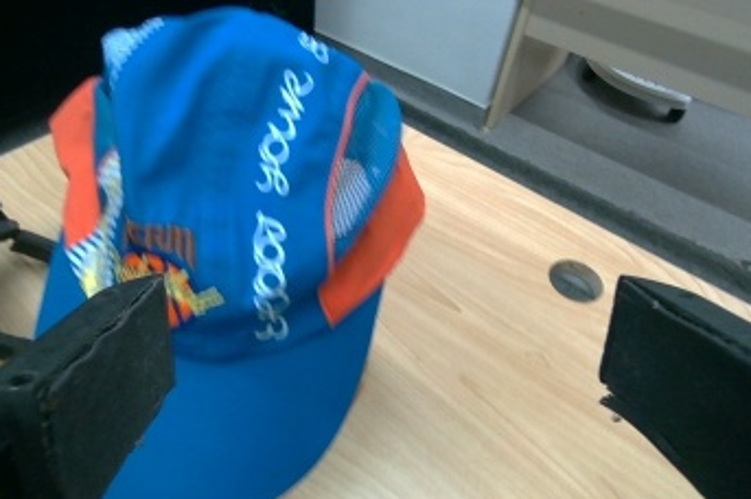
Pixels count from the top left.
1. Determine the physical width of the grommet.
approx. 0.049 m
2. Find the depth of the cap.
approx. 0.175 m
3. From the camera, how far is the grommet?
approx. 0.440 m
